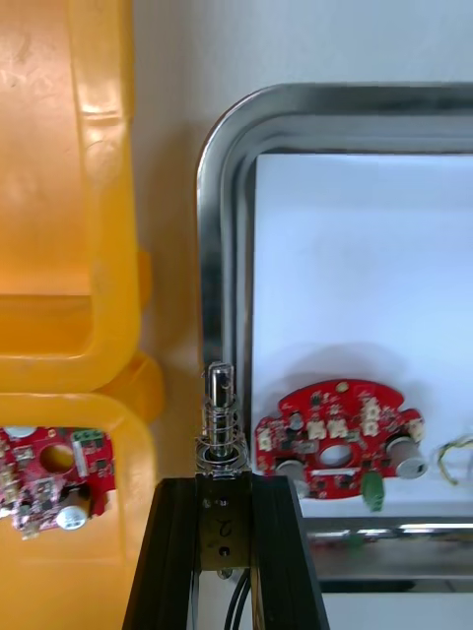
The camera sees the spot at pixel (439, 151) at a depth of 18.0 centimetres.
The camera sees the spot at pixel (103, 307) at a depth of 13.2 centimetres.
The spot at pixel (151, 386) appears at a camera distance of 19.6 centimetres.
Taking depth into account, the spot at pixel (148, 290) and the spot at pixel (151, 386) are 4.8 centimetres apart.
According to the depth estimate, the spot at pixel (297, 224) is 18.9 centimetres from the camera.
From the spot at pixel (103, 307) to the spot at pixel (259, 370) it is 10.3 centimetres.
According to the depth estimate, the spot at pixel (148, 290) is 19.5 centimetres from the camera.
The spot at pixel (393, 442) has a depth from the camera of 20.9 centimetres.
